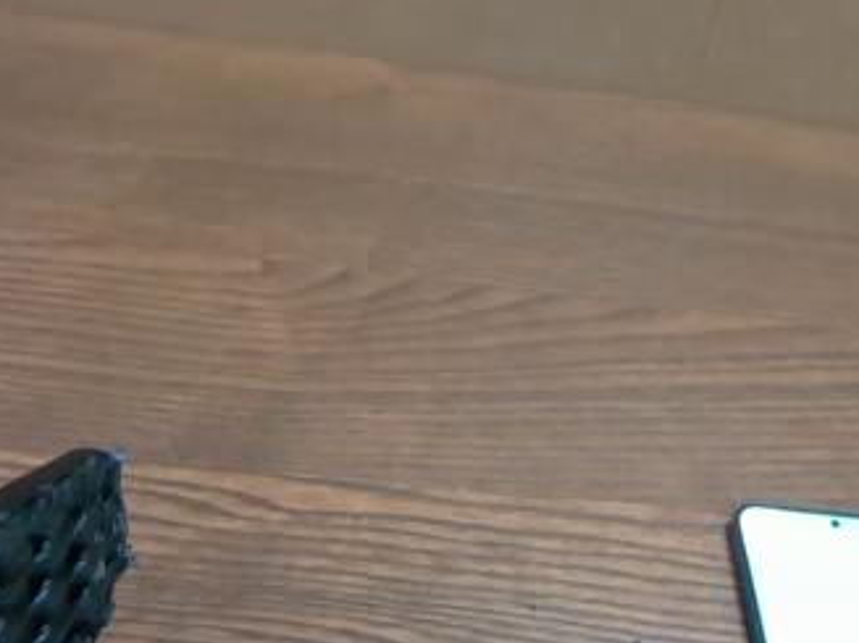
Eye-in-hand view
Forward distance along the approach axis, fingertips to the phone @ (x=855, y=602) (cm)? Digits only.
12.0
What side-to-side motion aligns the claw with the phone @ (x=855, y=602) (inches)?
right: 4.1
